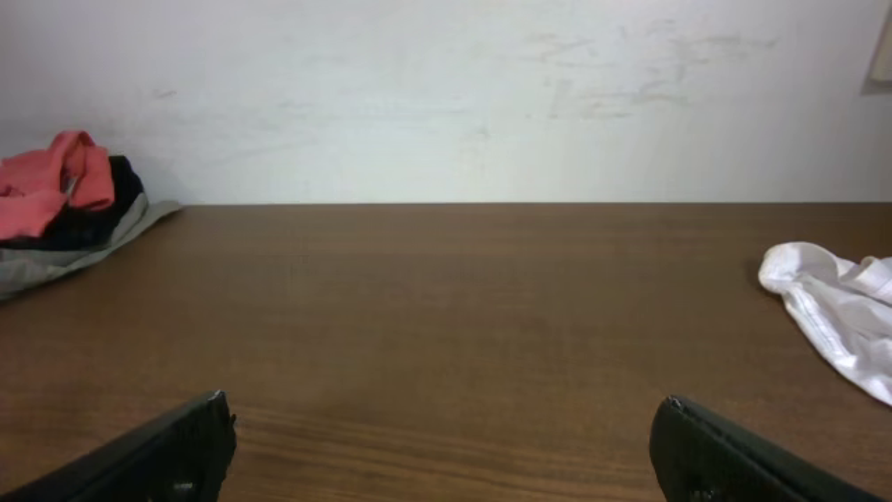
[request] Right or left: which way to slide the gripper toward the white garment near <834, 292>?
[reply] right
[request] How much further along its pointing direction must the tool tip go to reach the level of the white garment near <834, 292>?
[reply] 24.6 centimetres
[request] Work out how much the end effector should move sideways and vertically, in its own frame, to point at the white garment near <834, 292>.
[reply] 31.6 centimetres to the right and 11.1 centimetres down
